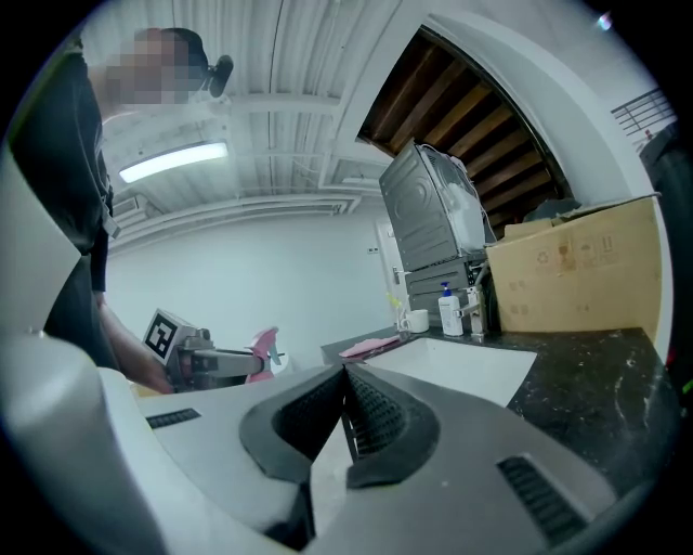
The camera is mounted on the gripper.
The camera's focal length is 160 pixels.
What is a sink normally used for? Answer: Washing hands or dishes
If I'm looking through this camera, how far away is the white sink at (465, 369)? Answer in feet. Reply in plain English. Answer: The white sink at (465, 369) sits about 1.4 ft away.
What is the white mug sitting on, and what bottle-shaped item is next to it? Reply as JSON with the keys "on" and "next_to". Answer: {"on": "dark countertop", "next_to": "white pump bottle with a blue top"}
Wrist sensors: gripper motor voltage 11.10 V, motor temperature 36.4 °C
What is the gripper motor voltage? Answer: 11.10 V
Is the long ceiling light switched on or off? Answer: The long ceiling light is switched on.
